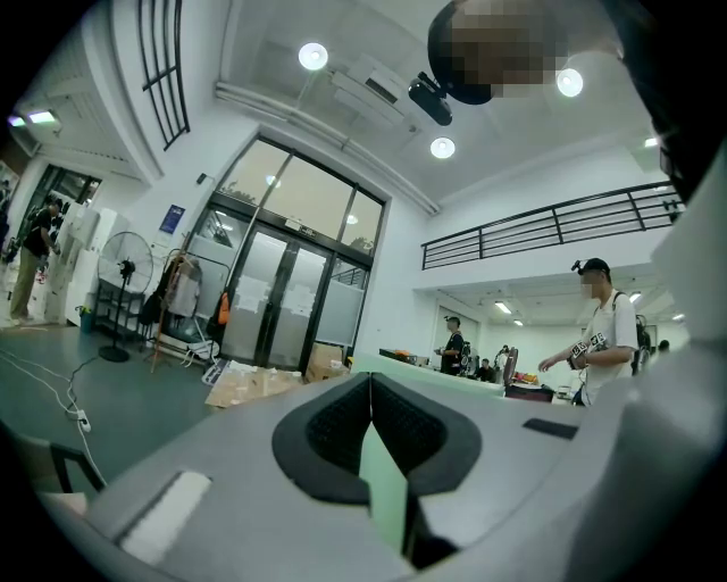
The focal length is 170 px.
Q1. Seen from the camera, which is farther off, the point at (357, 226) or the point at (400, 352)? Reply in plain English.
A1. Farther: the point at (357, 226)

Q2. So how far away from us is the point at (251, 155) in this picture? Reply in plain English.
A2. Roughly 8.1 feet.

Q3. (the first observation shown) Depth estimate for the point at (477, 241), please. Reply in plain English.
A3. Around 9.8 feet.

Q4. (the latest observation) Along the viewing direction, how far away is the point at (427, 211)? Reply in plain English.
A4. The depth is 13.9 feet.

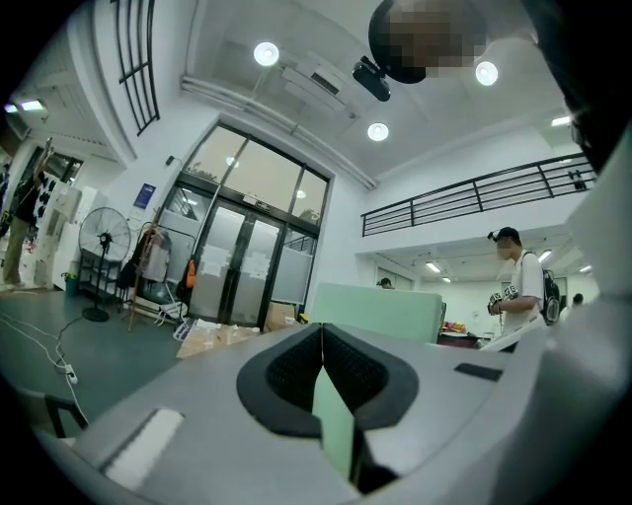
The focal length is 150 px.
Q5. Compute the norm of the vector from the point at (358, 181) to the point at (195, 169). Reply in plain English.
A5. roughly 13.9 feet

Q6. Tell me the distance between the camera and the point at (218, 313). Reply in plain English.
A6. 7.6 feet.

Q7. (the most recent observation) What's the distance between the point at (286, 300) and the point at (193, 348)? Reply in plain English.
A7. That's roughly 6.6 feet.

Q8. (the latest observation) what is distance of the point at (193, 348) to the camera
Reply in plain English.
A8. The depth is 4.3 feet.

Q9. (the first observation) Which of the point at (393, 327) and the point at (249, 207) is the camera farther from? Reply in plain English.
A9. The point at (393, 327) is the farther one.

